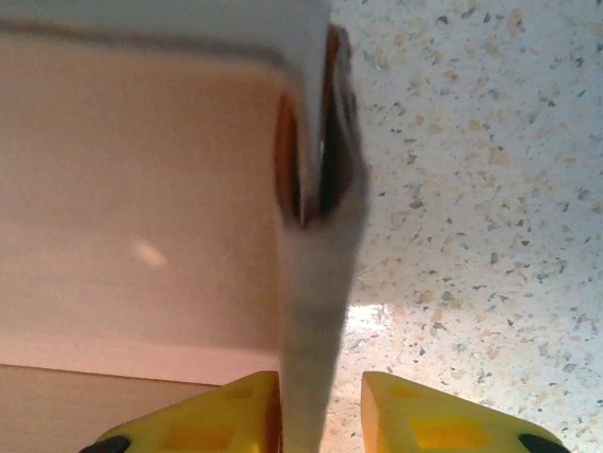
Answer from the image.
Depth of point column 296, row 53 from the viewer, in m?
0.089 m

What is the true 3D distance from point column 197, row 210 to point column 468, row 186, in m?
0.068 m

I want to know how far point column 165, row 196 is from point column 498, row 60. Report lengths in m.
0.084 m

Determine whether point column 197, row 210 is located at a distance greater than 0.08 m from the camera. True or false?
true

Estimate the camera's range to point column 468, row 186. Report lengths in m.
0.103 m

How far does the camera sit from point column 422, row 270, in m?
0.110 m

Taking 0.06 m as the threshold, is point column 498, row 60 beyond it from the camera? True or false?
true

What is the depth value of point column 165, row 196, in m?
0.101 m

